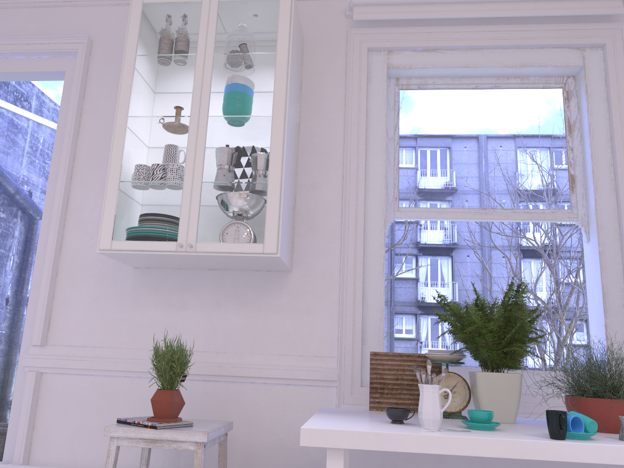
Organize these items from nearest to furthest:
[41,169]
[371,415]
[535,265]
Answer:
[371,415] → [41,169] → [535,265]

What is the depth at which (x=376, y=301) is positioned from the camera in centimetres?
265

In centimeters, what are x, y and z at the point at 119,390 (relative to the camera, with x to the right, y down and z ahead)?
(-94, 76, 263)

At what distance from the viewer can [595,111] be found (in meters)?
2.77

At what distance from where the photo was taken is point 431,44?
9.53 ft

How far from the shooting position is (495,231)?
5.98 metres

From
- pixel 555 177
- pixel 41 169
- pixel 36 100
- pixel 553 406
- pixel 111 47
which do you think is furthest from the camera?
pixel 36 100

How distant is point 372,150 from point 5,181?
2.52m

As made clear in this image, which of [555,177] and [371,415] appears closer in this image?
[371,415]

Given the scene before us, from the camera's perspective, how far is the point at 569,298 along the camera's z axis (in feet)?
13.4

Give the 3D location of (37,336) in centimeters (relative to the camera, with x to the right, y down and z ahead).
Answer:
(-138, 51, 272)

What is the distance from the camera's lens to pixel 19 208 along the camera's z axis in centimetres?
372

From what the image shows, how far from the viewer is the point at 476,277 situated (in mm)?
5886

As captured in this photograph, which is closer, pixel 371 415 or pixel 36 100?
pixel 371 415

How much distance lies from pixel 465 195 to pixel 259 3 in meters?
1.42

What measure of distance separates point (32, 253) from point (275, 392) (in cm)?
224

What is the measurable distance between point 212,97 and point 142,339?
1231 mm

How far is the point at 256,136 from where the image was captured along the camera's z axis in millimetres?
2444

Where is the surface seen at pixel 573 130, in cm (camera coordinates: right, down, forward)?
(138, -55, 285)

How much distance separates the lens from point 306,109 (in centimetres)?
289

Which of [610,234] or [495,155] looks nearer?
[610,234]

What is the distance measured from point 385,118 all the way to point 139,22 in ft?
4.35

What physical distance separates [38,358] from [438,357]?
1952 mm
